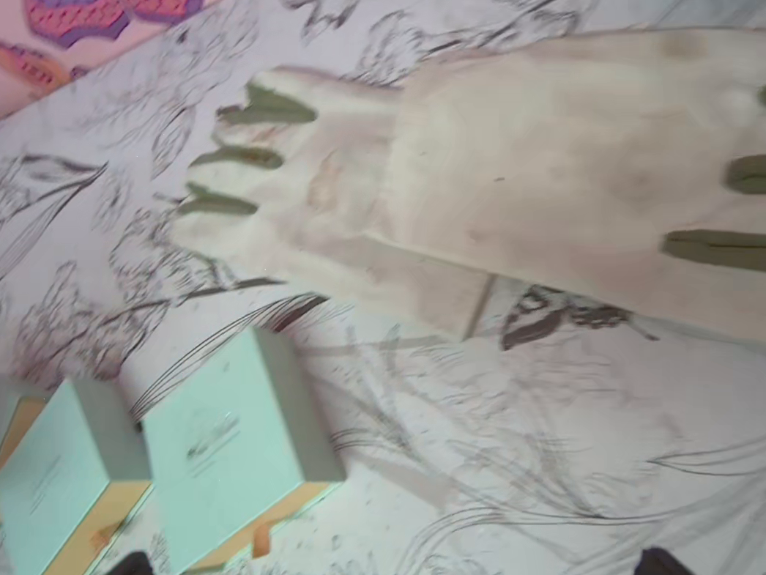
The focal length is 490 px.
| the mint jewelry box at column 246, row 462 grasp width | 9.8cm |
